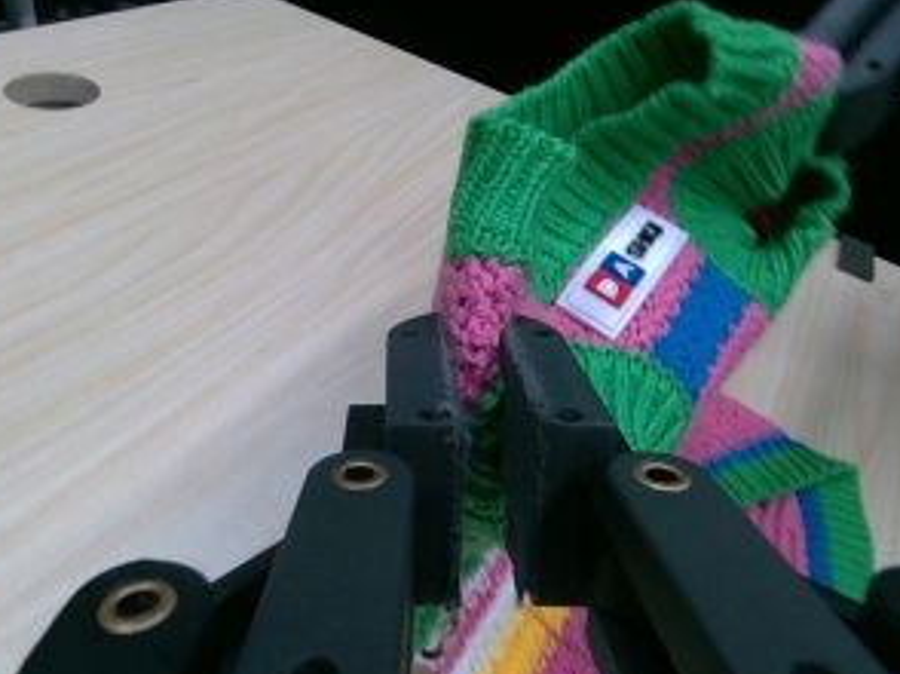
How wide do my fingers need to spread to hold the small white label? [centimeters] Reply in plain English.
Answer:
1.3 centimetres, roughly.
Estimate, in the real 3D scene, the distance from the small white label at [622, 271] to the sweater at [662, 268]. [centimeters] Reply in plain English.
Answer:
Just about 1.0 centimetres.
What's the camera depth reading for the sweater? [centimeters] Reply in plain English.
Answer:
I'd say 13.1 centimetres.
